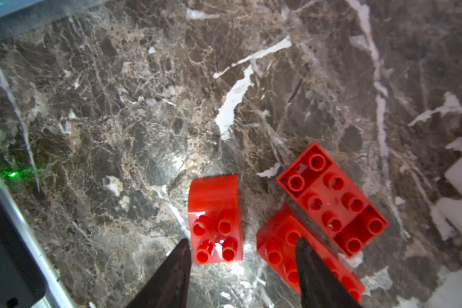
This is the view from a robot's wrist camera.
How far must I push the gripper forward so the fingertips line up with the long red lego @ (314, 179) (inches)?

Approximately 1.1 inches.

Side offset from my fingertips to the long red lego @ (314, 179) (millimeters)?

Estimate: 43 millimeters right.

